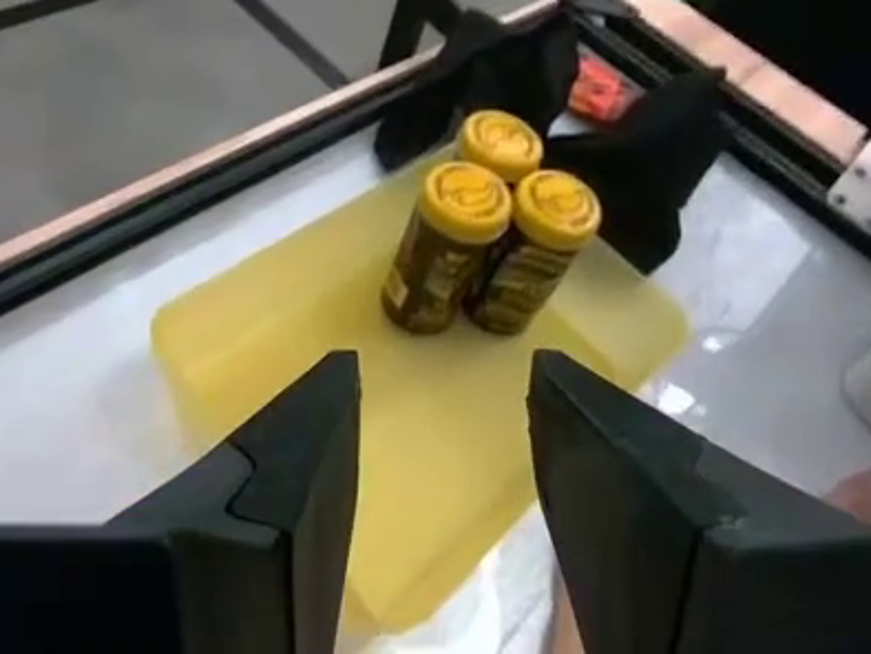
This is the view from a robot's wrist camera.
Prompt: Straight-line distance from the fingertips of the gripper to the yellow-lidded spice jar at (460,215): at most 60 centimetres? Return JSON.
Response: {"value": true}

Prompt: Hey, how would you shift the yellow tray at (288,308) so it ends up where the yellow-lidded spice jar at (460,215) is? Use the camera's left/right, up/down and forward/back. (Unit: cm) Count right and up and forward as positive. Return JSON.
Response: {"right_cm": 9.8, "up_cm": 5.2, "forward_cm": -7.2}

